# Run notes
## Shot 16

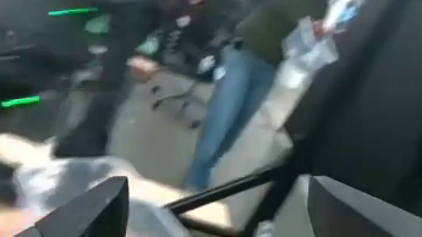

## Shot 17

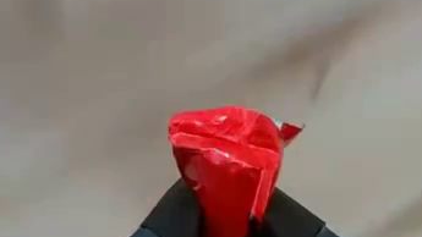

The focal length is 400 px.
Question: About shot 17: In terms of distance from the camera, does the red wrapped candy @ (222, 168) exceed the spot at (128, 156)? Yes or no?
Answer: no

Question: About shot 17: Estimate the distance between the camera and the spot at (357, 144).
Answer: 18.2 cm

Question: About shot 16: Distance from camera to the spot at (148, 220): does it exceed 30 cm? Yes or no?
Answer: yes

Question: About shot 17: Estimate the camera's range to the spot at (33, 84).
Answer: 14.4 cm

